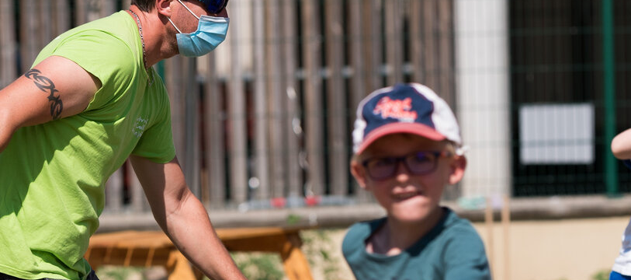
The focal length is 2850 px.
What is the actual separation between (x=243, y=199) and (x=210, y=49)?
1461 cm

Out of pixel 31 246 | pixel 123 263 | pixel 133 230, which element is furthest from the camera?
pixel 133 230

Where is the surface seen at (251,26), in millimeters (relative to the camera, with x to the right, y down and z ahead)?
(-498, -883, 22296)

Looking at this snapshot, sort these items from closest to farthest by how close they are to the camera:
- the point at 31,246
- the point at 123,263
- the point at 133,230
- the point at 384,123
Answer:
the point at 384,123 < the point at 31,246 < the point at 123,263 < the point at 133,230

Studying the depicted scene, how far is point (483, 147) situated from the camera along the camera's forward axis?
22.4m

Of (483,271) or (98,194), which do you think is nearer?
(483,271)

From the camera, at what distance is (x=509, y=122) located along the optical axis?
74.0 ft

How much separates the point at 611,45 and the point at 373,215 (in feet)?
7.54

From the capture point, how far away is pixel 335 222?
72.2ft

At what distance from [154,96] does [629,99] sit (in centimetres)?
1547

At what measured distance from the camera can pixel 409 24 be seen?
22690mm

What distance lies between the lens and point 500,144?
2241 centimetres

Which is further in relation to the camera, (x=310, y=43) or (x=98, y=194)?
(x=310, y=43)

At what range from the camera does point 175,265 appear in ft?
49.7

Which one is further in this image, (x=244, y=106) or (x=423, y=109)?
(x=244, y=106)

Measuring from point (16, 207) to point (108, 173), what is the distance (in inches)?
16.1

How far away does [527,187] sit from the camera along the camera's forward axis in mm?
22544

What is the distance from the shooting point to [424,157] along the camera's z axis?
20.2 feet

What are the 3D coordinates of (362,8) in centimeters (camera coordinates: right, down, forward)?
(38, -105, 2268)

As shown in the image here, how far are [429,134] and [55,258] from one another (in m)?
1.68

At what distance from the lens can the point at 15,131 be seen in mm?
7089

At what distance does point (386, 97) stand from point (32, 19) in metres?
16.6

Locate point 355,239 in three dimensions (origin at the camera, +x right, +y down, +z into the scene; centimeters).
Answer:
(9, 22, 642)
